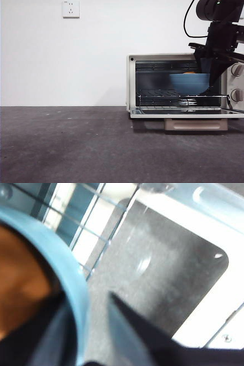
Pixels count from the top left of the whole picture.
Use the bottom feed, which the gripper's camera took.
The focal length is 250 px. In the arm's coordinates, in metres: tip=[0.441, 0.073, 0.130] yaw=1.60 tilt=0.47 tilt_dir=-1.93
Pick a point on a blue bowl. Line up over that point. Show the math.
Blue bowl: at (74, 283)
Spot straight below the gripper: (89, 297)
Error right in the picture ≈ 0.001 m
Error up in the picture ≈ 0.013 m
Picture right, in the arm's axes = (cos(yaw), sin(yaw)) = (cos(1.60), sin(1.60)) = (-0.029, 1.000)
Picture up, in the arm's axes = (-sin(yaw), cos(yaw)) = (-1.000, -0.029)
Move = error right × picture right + error up × picture up = 0.001 × (-0.029, 1.000) + 0.013 × (-1.000, -0.029) = (-0.013, 0.001) m
New position = tip + move = (0.441, 0.073) + (-0.013, 0.001) = (0.428, 0.074) m
Distance to move = √((-0.013)² + 0.001²) = 0.013 m
Lined up to begin with (within 0.02 m)? 0.013 < 0.02, so yes
